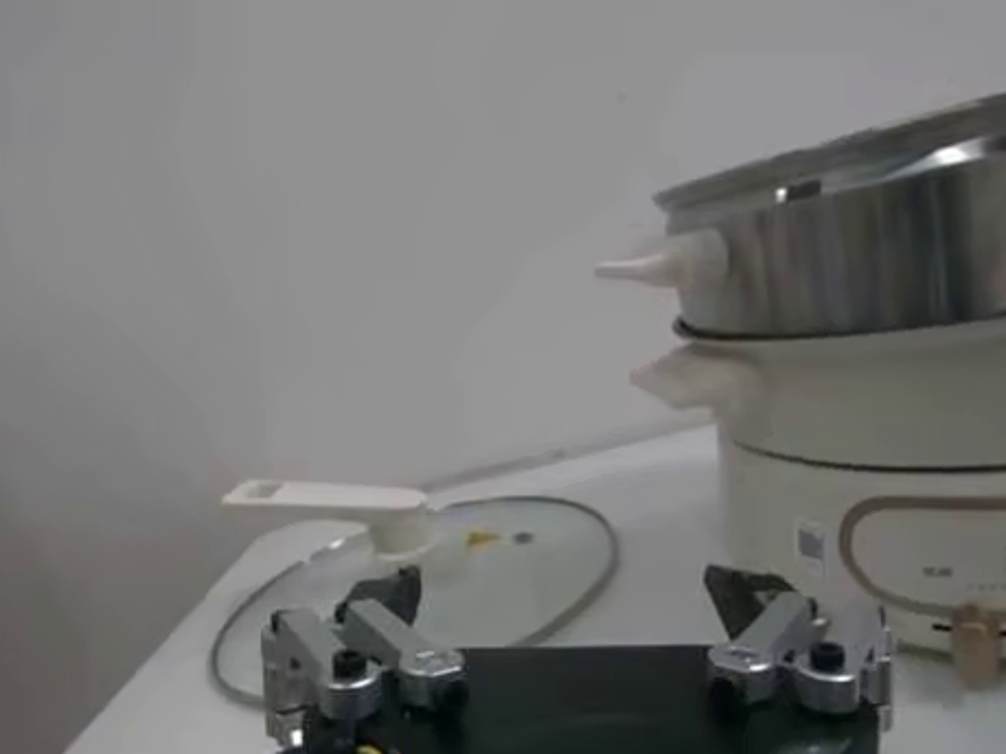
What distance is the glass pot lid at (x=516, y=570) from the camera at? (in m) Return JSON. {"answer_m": 0.490}
